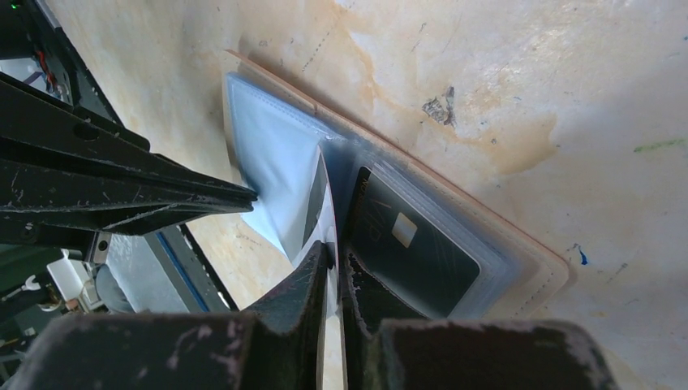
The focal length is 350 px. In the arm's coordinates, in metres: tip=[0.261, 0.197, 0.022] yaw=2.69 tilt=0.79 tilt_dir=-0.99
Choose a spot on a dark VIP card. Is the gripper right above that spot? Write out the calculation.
Dark VIP card: at (409, 255)
Spot straight below the gripper: (353, 233)
Gap right in the image ~ 0.035 m
Gap up in the image ~ 0.013 m (measured parallel to the ground, though from here the point appears below the landing spot)
Image right, in the arm's axes = (cos(yaw), sin(yaw)) = (cos(2.69), sin(2.69)) = (-0.900, 0.436)
Image up, in the arm's axes = (-sin(yaw), cos(yaw)) = (-0.436, -0.900)
Move = gap right * image right + gap up * image up = 0.035 * (-0.900, 0.436) + 0.013 * (-0.436, -0.900) = (-0.037, 0.004) m
Target = tip + move = (0.261, 0.197) + (-0.037, 0.004) = (0.224, 0.201) m
Length of the move = sqrt((-0.037)**2 + 0.004**2) = 0.037 m
Lined up (within 0.02 m)? 0.037 >= 0.02, so no
